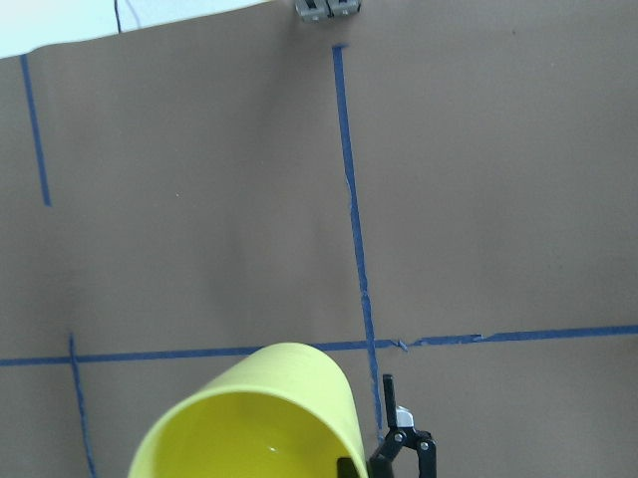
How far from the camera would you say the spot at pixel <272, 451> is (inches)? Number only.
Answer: 8.6
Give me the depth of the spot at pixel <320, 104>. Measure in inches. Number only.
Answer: 20.6
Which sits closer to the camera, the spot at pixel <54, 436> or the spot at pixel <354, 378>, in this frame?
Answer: spot at pixel <354, 378>
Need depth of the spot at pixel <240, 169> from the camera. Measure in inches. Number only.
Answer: 21.6
